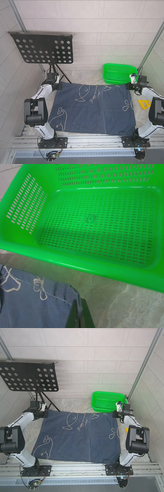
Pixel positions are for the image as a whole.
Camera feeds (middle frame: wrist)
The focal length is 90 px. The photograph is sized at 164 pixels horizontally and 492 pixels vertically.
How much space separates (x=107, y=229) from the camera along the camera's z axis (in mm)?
224

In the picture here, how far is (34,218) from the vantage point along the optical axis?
0.267 metres

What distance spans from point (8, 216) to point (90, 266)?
22.1cm

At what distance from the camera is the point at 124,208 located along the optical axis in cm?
23.4

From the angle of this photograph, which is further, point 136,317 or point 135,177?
point 135,177

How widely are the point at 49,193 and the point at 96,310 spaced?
334 millimetres

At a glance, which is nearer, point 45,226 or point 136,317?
point 136,317

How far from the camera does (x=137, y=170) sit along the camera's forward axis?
0.218m

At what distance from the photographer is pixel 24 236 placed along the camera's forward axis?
9.48 inches

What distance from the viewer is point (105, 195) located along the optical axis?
0.852ft

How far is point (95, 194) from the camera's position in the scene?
270 mm

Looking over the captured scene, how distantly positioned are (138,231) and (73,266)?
0.171 m

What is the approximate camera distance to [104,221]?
9.17 inches

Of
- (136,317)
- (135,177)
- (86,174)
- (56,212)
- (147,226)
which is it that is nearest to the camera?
(136,317)

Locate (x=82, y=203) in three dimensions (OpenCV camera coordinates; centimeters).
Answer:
(0.1, -11.5, 27.1)

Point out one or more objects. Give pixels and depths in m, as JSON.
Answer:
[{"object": "green perforated plastic basket", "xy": [93, 265], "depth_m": 0.113}]

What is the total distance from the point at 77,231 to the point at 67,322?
20.0cm

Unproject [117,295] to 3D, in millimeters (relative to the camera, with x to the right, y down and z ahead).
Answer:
(68, 91, 178)
